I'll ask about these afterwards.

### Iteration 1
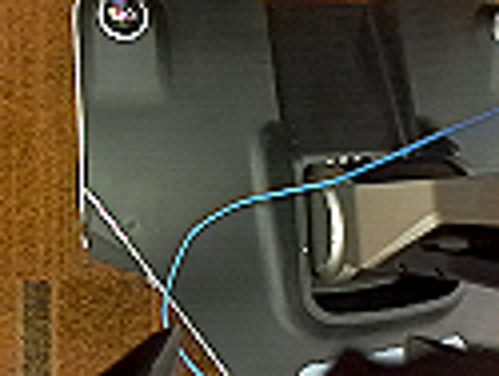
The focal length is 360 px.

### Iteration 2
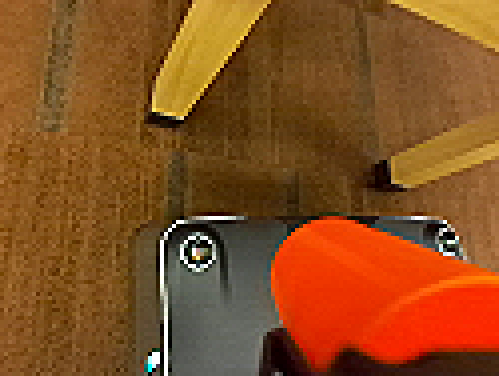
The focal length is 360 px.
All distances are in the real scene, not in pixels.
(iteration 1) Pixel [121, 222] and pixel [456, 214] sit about 12 inches from each other.
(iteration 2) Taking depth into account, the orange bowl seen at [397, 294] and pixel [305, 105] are 40 inches apart.
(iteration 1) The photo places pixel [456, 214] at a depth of 10 inches.
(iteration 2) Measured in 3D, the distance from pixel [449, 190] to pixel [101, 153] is 44 inches.
